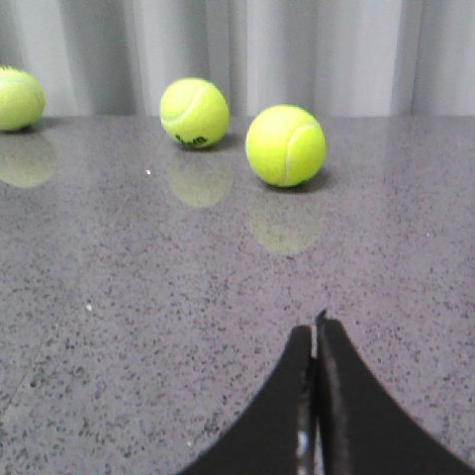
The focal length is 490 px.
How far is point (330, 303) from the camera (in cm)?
26.8
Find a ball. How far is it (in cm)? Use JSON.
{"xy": [286, 145], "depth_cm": 37.7}
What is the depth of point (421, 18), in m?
0.61
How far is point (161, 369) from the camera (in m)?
0.22
